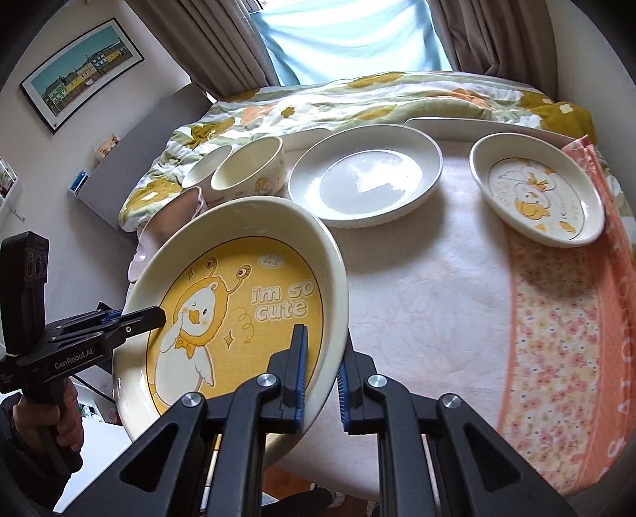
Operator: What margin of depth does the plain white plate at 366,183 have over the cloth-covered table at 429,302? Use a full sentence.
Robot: The depth of the plain white plate at 366,183 exceeds that of the cloth-covered table at 429,302 by 8.9 centimetres.
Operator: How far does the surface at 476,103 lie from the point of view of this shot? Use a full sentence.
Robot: From the viewpoint of this photo, the surface at 476,103 is 52.2 centimetres away.
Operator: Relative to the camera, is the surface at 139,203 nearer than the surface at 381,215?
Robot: no
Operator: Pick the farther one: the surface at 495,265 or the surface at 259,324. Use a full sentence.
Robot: Measured from the camera, the farther of the surface at 495,265 and the surface at 259,324 is the surface at 495,265.
